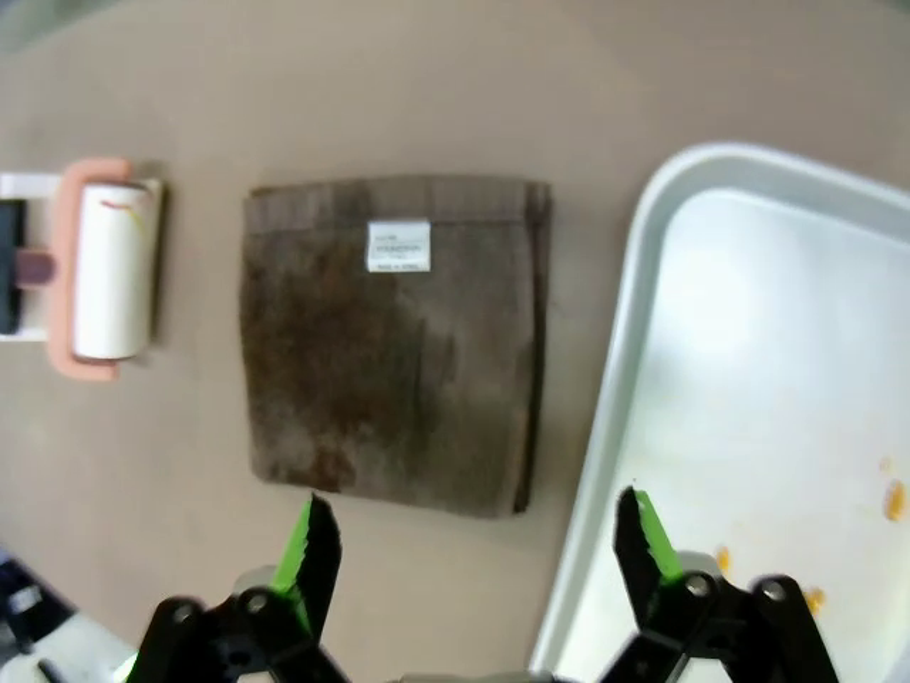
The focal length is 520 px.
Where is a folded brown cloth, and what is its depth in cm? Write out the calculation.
Pixel: (391, 342)
Edges: (384, 500), (398, 176)
Apparent size = √((398 − 384)² + (500 − 176)²) = 324 px
True size ≈ 16.3 cm
Distance from the camera = focal length × true size ÷ apparent size = 520 × 16.3 ÷ 324 = 26.2 cm
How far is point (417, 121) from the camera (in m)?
0.244
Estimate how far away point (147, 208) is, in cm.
26.8
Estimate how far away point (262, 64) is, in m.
0.263
